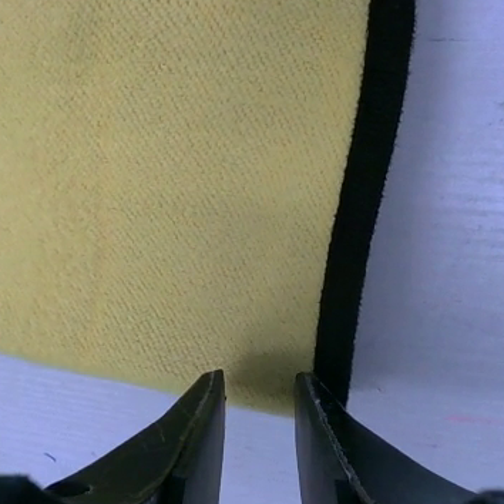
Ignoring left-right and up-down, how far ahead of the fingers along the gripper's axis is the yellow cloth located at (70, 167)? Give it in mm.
50 mm
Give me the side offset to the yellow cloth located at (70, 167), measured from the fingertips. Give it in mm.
Left by 52 mm
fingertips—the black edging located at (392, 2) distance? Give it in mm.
95 mm
